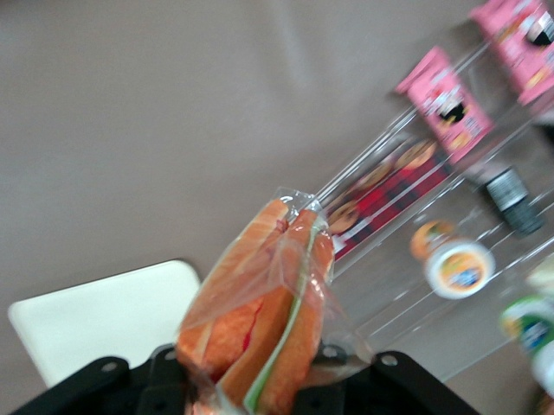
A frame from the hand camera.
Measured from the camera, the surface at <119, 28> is 46.2 cm away.
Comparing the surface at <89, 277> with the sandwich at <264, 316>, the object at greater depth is the surface at <89, 277>.
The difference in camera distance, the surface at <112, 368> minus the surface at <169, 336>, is -48.6 cm.
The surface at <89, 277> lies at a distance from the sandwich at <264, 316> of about 58.1 cm.
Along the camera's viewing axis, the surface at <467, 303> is 51.1 cm out.
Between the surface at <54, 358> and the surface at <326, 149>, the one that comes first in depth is the surface at <326, 149>.
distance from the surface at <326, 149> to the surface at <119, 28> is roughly 33.6 cm
